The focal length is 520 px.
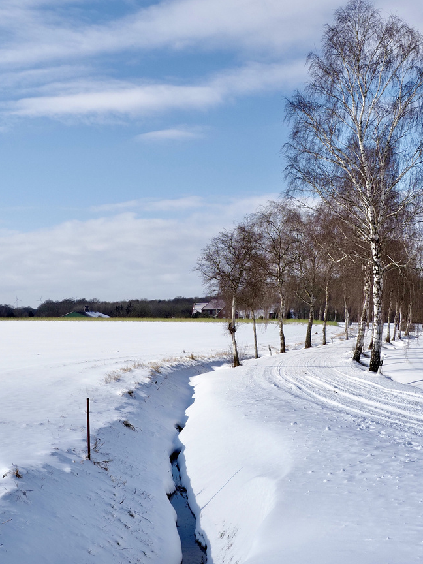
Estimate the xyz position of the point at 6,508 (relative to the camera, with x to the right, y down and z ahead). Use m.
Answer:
(-2.87, 3.17, 7.35)

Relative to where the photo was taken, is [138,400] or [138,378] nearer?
[138,400]

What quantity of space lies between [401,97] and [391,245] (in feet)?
27.1

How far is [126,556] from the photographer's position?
7.78m

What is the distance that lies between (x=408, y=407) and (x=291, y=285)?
1091 inches

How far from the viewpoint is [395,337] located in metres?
49.0

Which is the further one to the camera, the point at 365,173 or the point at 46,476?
the point at 365,173

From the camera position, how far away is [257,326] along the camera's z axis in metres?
77.7

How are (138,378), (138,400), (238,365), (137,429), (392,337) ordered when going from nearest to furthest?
(137,429)
(138,400)
(138,378)
(238,365)
(392,337)

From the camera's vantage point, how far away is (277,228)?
34.8m

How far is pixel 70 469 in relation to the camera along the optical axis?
956 cm

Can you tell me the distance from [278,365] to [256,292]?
645cm

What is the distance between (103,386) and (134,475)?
8.12 metres

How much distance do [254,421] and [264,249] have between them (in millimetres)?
22476

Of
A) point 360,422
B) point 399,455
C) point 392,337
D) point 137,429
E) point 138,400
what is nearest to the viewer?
point 399,455

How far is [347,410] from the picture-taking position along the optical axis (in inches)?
493

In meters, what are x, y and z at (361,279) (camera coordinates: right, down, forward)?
(9.29, -0.14, 32.11)

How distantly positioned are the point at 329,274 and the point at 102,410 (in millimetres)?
26051

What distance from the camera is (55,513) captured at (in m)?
7.95

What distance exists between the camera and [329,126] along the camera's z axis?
18.8 m

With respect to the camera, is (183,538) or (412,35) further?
(412,35)

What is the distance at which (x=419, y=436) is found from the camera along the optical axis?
9.59 m

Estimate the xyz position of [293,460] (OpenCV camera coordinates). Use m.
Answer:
(1.40, 3.05, 8.89)
